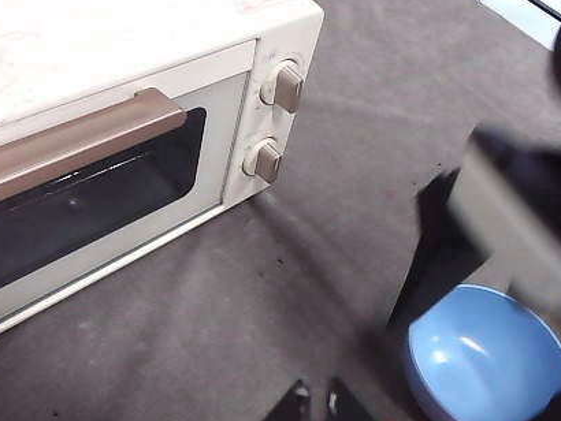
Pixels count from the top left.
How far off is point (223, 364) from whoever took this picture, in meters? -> 0.471 m.
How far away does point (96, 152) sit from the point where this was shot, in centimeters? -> 32.3 cm.
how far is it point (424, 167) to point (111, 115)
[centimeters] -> 42.9 cm.
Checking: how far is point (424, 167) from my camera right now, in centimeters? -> 68.9 cm.
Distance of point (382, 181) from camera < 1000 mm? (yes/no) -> Yes.
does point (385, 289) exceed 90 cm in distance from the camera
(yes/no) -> No.
